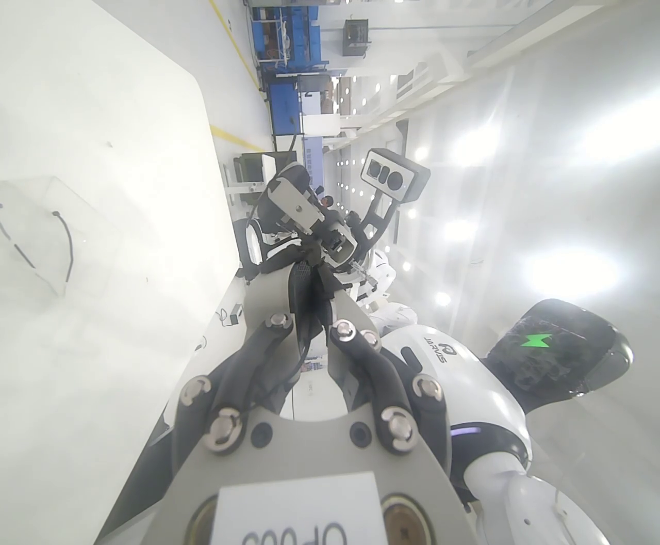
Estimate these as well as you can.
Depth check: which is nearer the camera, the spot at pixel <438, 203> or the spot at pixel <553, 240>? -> The spot at pixel <553, 240>.
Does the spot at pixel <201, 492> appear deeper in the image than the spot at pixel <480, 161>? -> No.
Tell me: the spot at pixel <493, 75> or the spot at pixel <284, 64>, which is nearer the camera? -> The spot at pixel <493, 75>.
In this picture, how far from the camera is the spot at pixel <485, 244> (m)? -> 4.21 metres.
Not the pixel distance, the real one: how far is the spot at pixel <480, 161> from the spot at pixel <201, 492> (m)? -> 5.43 metres.
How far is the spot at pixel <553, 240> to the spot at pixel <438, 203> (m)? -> 2.07 metres.
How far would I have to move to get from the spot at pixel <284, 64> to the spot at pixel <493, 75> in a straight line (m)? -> 3.91 metres.
